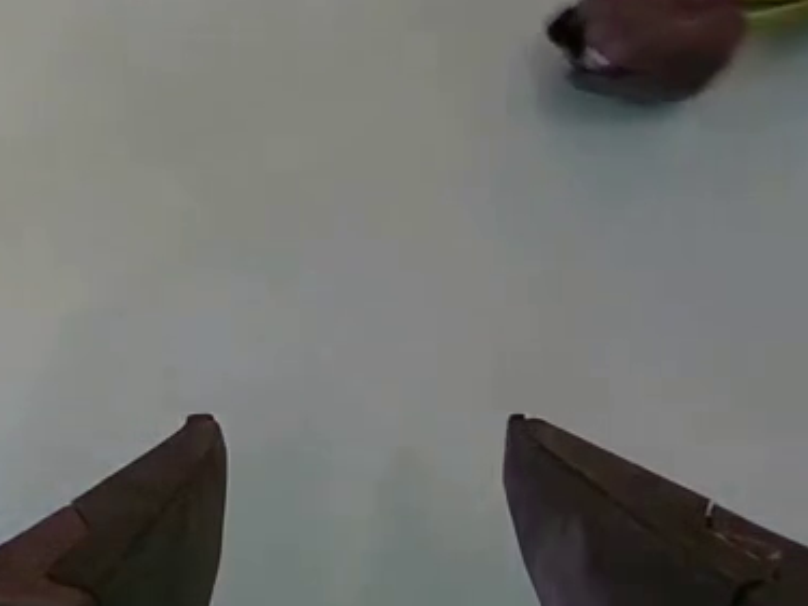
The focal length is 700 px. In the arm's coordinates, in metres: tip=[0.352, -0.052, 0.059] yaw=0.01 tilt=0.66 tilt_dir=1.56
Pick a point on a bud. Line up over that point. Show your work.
Bud: at (651, 26)
Spot straight below the gripper: (345, 483)
Gap right in the image: about 0.078 m
Gap up in the image: about 0.107 m
Image right, in the arm's axes = (cos(yaw), sin(yaw)) = (cos(0.01), sin(0.01)) = (1.000, 0.010)
Image up, in the arm's axes = (-sin(yaw), cos(yaw)) = (-0.010, 1.000)
Move = gap right * image right + gap up * image up = 0.078 * (1.000, 0.010) + 0.107 * (-0.010, 1.000) = (0.077, 0.108) m
New position = tip + move = (0.352, -0.052) + (0.077, 0.108) = (0.429, 0.056) m
Length of the move = sqrt(0.077^2 + 0.108^2) = 0.133 m
Lined up already (within 0.02 m)? 0.133 >= 0.02, so no
